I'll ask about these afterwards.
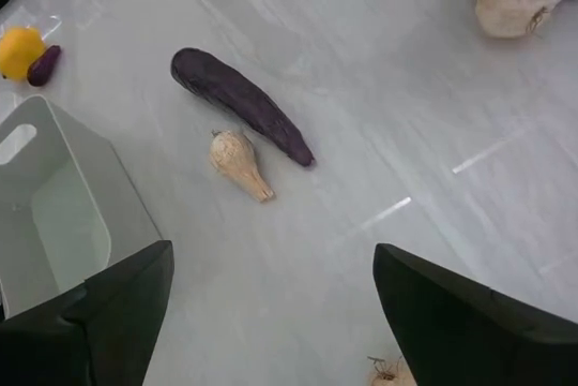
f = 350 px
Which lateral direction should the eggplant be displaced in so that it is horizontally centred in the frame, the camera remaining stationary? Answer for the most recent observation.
Right.
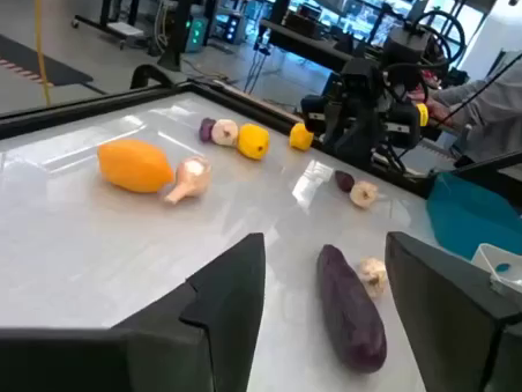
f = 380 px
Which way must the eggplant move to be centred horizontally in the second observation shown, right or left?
Left.
